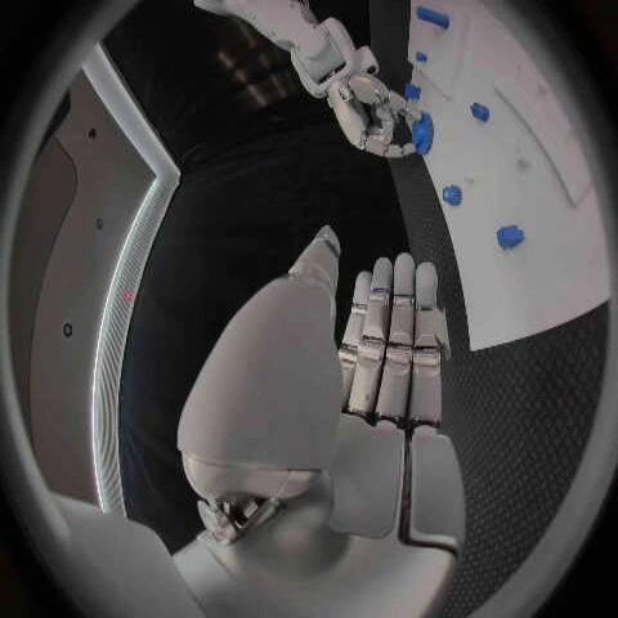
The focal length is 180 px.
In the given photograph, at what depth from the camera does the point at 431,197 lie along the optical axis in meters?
0.236

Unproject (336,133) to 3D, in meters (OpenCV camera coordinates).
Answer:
(0.177, -1.018, 1.014)

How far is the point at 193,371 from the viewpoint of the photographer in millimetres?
695

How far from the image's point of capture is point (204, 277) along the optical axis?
2.781ft

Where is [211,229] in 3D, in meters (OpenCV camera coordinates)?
(-0.636, -0.400, 0.955)

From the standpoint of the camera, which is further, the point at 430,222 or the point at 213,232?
the point at 213,232

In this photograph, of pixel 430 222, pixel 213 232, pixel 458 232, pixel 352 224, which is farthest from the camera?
pixel 213 232

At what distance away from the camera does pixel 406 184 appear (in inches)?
13.53

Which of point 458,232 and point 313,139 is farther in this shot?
point 313,139

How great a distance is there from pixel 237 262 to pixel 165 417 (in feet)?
2.539

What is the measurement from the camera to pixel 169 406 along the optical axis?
0.660 metres

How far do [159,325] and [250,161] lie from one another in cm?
112.9

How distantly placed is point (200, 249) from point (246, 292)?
19.22 inches

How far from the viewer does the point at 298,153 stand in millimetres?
1009

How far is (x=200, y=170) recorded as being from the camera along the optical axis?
1287mm

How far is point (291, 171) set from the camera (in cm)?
95.8

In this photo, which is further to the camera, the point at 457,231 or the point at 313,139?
the point at 313,139

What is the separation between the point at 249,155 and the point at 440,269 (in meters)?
1.498

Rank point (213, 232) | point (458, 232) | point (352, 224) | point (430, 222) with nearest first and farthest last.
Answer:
1. point (458, 232)
2. point (430, 222)
3. point (352, 224)
4. point (213, 232)

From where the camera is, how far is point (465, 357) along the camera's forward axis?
0.173m

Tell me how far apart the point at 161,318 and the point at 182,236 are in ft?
1.663

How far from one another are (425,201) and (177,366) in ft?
3.589

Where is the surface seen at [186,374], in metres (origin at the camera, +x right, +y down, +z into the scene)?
(-0.617, 0.256, 0.697)
